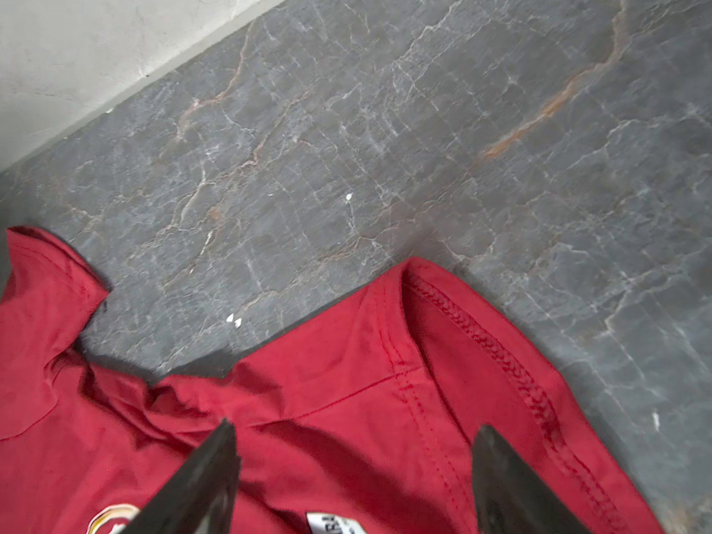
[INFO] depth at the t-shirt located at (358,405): 0.188 meters
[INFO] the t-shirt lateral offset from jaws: right by 0.002 meters
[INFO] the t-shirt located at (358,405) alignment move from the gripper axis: right by 0.002 meters / down by 0.071 meters
